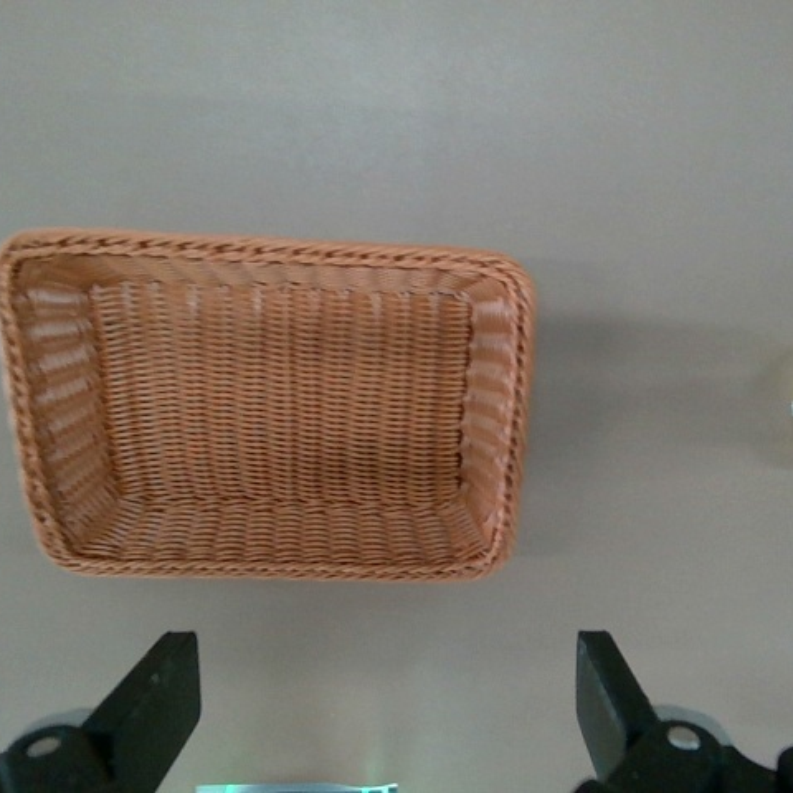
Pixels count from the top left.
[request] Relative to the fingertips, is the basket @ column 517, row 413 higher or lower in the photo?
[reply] higher
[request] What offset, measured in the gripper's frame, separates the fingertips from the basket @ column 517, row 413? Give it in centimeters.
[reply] right by 6.9 / up by 3.2 / forward by 27.0
